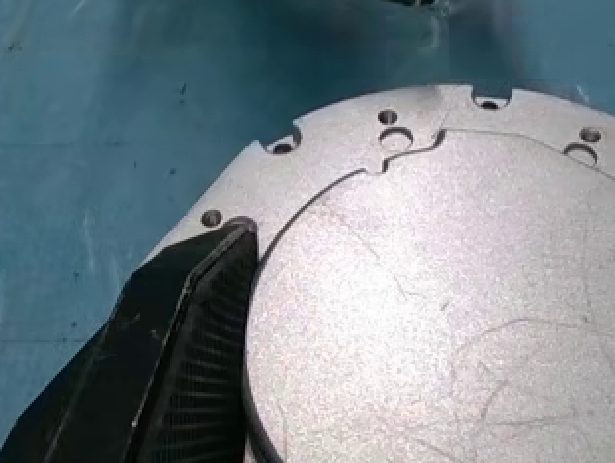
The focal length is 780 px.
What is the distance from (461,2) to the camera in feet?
0.61

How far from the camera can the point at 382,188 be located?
98 mm

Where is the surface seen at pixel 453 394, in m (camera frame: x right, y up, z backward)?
(0.015, -0.017, -0.080)

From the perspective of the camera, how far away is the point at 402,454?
0.08 meters

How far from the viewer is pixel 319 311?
0.288 feet

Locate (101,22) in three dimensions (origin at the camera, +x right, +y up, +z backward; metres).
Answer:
(-0.050, 0.051, -0.192)

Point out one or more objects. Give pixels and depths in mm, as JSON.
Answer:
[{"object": "lid", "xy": [469, 363], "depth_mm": 83}]

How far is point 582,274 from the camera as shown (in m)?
0.09

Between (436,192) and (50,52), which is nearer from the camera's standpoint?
(436,192)

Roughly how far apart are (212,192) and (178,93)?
0.248 ft

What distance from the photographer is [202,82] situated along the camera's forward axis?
0.18 meters

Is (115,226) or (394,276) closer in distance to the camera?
(394,276)

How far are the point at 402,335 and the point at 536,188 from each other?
0.089 ft

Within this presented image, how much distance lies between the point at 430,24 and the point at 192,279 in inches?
4.76

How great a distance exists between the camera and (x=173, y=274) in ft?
0.28

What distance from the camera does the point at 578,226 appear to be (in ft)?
0.30

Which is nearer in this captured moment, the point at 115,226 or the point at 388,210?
the point at 388,210

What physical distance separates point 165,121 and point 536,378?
11.4 centimetres
